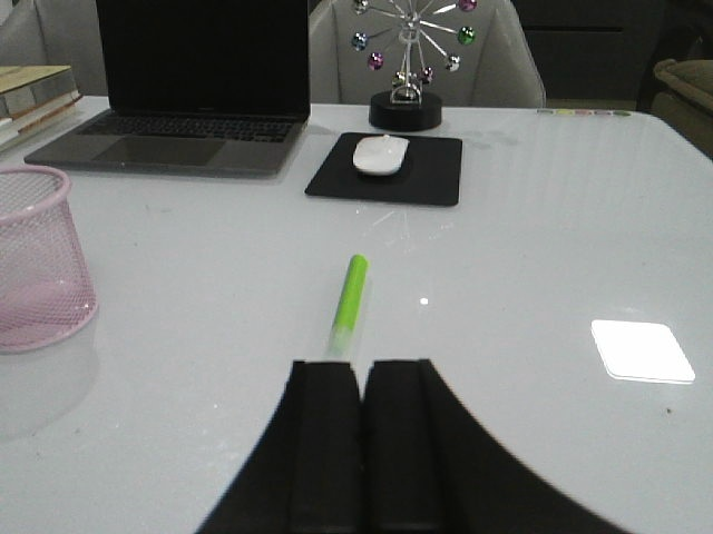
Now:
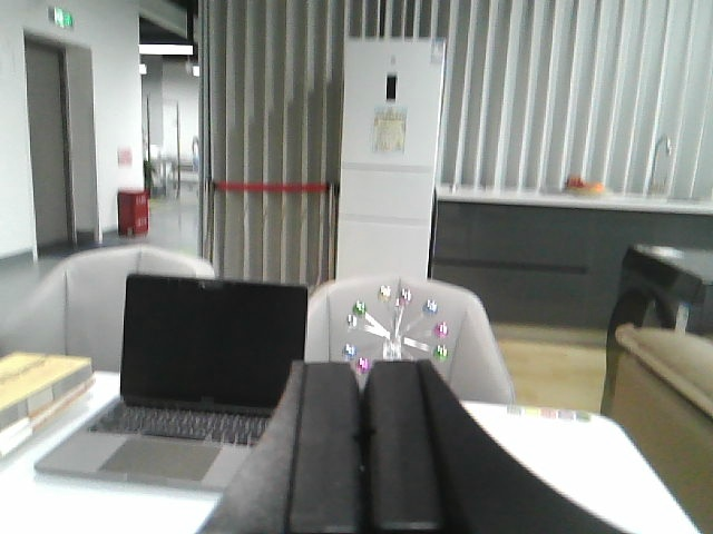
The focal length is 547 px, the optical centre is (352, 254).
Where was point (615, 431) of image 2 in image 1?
[656, 122]
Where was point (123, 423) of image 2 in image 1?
[116, 127]
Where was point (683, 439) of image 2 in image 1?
out of view
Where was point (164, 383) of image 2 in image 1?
[156, 92]
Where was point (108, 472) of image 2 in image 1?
[103, 161]
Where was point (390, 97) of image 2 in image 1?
out of view
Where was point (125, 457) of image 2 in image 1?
[120, 151]
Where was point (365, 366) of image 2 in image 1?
[380, 61]
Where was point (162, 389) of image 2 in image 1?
[155, 100]
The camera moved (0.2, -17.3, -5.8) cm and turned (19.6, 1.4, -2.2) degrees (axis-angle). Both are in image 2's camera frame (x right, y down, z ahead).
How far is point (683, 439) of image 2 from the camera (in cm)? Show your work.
Match in image 1: out of view, so can't triangulate
Depth by eye: about 128.3 cm
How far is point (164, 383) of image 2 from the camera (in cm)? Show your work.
Match in image 1: (156, 92)
Lens distortion: small
With the camera's turn undone = (156, 92) rotated by (-19.6, -1.4, 2.2) degrees = (152, 276)
Disparity in y = 276 - 383 = -107 px
Pixels from centre = 276 - 254 = 22 px
Depth = (focal length * move down - pixels from centre * move ahead) / disparity = (547 * (-17.3) - 22 * (-5.8)) / (-107) = (-9463.1 - (-127.6)) / (-107) = -9335.5 / (-107) = 87.2 cm
